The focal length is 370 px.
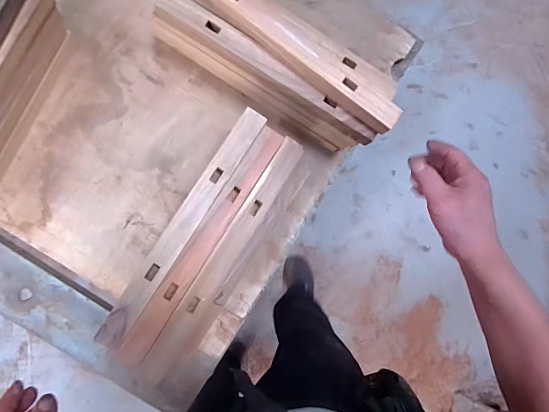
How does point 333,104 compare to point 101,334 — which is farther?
point 333,104

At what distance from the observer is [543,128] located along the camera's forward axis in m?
1.489

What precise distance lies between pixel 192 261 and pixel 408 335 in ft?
3.764

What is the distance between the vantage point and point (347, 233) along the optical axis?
1372 millimetres

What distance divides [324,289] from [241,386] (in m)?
0.814

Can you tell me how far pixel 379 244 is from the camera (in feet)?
4.549

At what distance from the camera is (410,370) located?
4.400 ft

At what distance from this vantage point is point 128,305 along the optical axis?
0.430 m

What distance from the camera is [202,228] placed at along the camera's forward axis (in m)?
0.452

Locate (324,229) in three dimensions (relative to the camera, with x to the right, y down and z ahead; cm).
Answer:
(18.1, 8.5, 134.6)

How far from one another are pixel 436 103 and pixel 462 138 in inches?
6.59

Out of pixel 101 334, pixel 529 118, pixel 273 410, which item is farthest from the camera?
pixel 529 118

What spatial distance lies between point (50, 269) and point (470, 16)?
1.671 m

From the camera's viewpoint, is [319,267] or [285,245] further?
[319,267]

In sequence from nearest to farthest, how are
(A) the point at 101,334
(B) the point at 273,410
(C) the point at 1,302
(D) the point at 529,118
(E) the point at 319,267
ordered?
(B) the point at 273,410 → (A) the point at 101,334 → (C) the point at 1,302 → (E) the point at 319,267 → (D) the point at 529,118

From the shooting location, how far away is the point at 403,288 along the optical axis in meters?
1.379

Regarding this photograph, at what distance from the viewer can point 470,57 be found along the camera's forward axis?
1.457m

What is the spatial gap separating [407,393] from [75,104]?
613mm

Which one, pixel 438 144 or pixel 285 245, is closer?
pixel 438 144

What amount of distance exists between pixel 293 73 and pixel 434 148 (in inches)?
7.81

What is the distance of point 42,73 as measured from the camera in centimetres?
50.5

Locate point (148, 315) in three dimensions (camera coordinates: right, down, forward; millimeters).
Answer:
(-146, 126, 433)

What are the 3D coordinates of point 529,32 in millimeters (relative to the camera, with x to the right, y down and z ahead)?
(996, -676, 1463)
